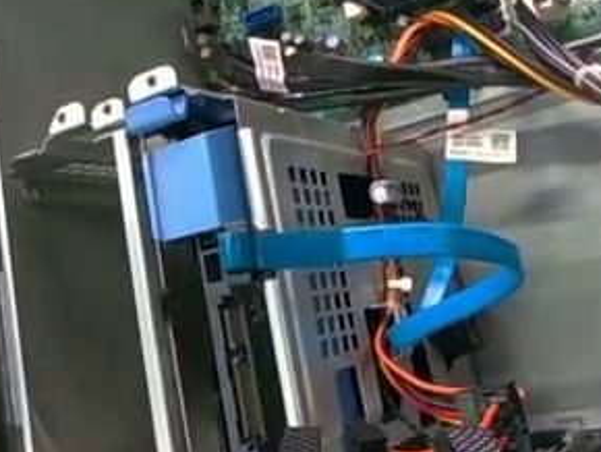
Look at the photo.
> Check whether the distance from the camera to the spot at pixel [405, 353] is below 47 centimetres.
1. No
2. Yes
2.
> Is the spot at pixel [535, 262] out past 17 centimetres from the camera?
1. Yes
2. No
1.
> Need depth of the spot at pixel [585, 280] from the camera.
1. 32.7 centimetres
2. 19.7 centimetres
1.
> How far does the camera sit from the spot at pixel [347, 293]?
1. 26.3 centimetres
2. 39.0 centimetres
3. 17.7 centimetres
1.
> What's the depth of the spot at pixel [247, 67] in this frame?
1. 31.1 centimetres
2. 65.9 centimetres
3. 6.9 centimetres
4. 14.7 centimetres
1.
> Depth to the spot at pixel [328, 434], please.
1. 126.9 centimetres
2. 41.0 centimetres
3. 23.3 centimetres
4. 72.2 centimetres
3.
> please estimate depth for the spot at pixel [210, 21]
1. 14.3 centimetres
2. 23.6 centimetres
3. 38.9 centimetres
3.
> Judging from the image, how far is the spot at pixel [405, 353] from the spot at pixel [247, 67]?
1. 12.2 centimetres
2. 24.5 centimetres
3. 6.1 centimetres
1.
